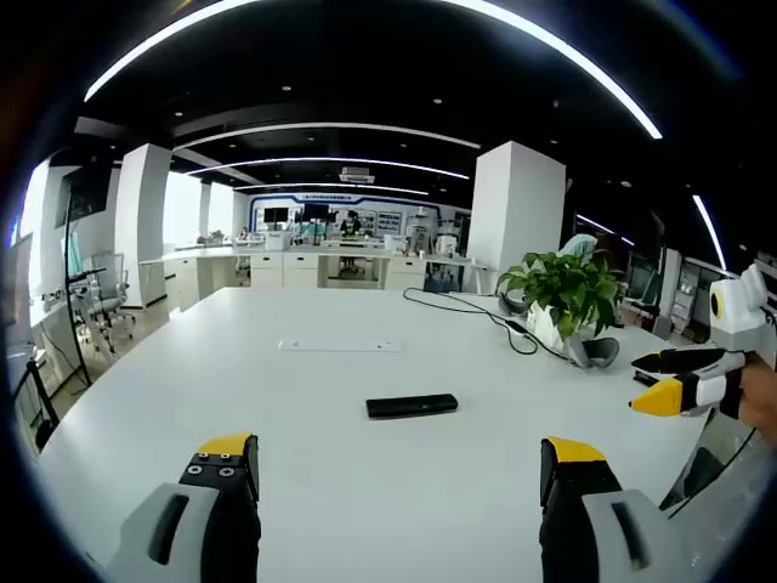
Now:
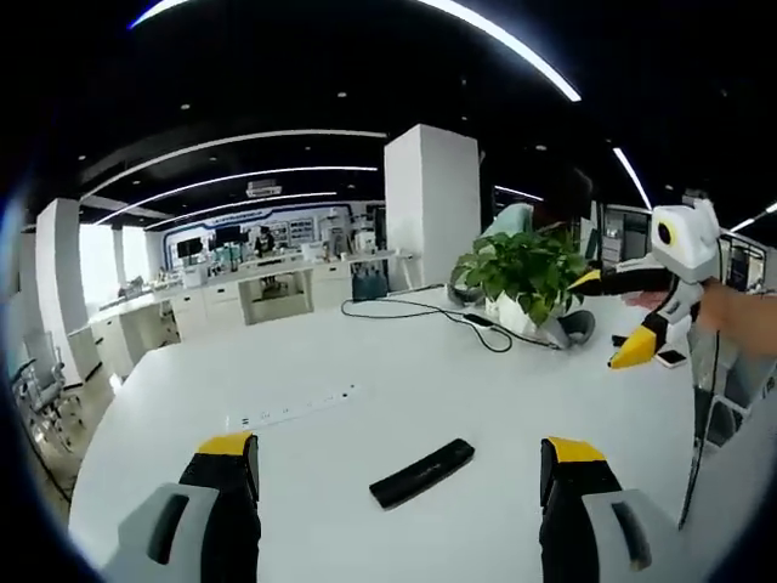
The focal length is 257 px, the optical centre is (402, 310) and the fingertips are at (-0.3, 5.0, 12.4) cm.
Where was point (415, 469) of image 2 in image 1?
[405, 401]
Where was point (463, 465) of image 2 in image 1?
[446, 412]
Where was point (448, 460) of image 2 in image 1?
[433, 405]
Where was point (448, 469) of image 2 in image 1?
[432, 410]
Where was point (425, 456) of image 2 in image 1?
[417, 396]
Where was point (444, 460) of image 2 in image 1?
[431, 404]
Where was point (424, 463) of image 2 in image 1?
[414, 400]
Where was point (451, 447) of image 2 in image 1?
[439, 397]
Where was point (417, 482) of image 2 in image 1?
[403, 410]
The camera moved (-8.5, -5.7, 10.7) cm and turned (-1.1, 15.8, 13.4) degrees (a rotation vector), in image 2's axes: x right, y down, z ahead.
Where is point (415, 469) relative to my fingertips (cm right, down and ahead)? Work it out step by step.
Same point in image 1: (405, 401)
Lens distortion: too large to triangulate
Estimated depth ≈ 28.4 cm
Right of the camera ≈ 1.8 cm
Down from the camera ≈ 20.4 cm
Offset = (right, down, depth) − fingertips = (1.8, 20.4, 28.4) − (-0.3, 5.0, 12.4) = (2.1, 15.4, 16.0) cm
Would closing now pinch that exact spot? no
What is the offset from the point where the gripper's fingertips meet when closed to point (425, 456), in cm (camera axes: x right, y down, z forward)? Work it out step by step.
Same point in image 1: (417, 396)
Lens distortion: too large to triangulate
Estimated depth ≈ 31.8 cm
Right of the camera ≈ 3.3 cm
Down from the camera ≈ 20.3 cm
Offset = (right, down, depth) − fingertips = (3.3, 20.3, 31.8) − (-0.3, 5.0, 12.4) = (3.6, 15.3, 19.4) cm
Would closing now pinch that exact spot? no
